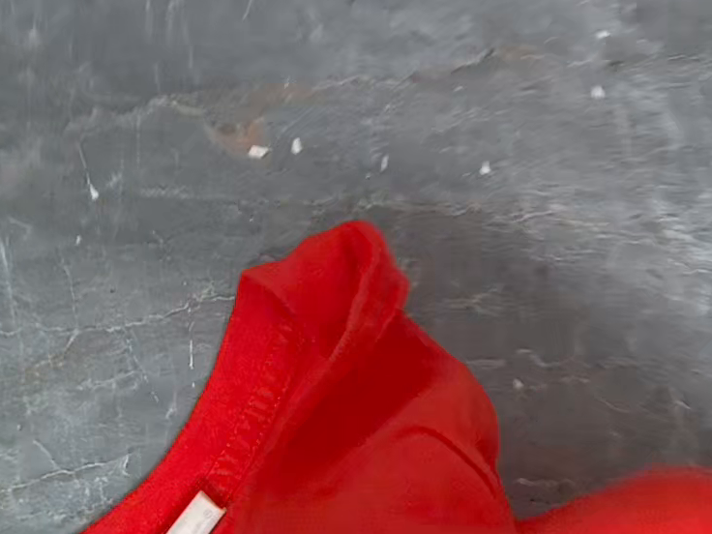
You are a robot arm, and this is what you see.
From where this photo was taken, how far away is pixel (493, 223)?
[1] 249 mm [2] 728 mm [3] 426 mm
[1]
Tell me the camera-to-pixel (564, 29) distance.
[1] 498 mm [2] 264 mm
[2]
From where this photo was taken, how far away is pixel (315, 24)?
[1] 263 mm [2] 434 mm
[1]
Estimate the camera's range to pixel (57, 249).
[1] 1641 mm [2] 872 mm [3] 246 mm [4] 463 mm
[3]
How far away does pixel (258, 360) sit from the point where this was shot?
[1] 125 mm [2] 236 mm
[2]
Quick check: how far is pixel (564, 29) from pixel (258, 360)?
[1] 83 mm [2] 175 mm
[2]
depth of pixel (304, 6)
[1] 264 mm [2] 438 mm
[1]
